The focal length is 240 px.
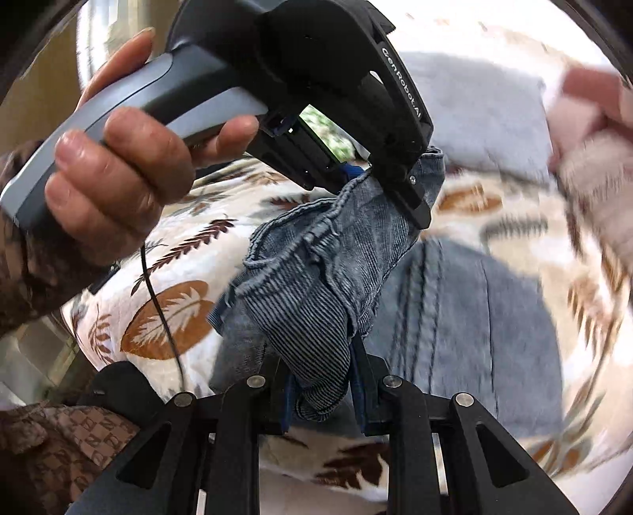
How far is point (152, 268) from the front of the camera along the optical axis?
0.325 metres

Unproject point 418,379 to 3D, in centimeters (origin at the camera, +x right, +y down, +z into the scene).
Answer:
(7.7, 8.5, 16.8)

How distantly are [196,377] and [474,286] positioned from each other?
0.286 m

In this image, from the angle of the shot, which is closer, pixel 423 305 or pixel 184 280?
pixel 423 305

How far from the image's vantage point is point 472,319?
7.10 inches

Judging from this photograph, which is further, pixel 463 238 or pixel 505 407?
pixel 463 238

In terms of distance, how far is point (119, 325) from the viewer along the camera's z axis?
24.9 centimetres

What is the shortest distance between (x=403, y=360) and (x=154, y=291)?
32.0 cm

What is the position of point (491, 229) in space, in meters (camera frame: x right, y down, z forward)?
(0.281, -0.069, 0.325)

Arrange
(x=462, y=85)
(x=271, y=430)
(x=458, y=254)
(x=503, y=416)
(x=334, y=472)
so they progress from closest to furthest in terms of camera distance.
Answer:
(x=271, y=430) < (x=503, y=416) < (x=334, y=472) < (x=458, y=254) < (x=462, y=85)

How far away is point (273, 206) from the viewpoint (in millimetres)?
432

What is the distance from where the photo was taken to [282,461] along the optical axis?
156mm

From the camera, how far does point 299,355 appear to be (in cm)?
8.5

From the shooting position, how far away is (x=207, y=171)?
0.611 meters

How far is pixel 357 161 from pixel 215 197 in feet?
1.220

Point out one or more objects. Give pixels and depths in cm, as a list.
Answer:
- pants [467, 317]: 18.3 cm
- grey quilted pillow [487, 115]: 41.5 cm

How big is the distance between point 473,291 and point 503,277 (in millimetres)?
49

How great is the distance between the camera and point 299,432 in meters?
0.164
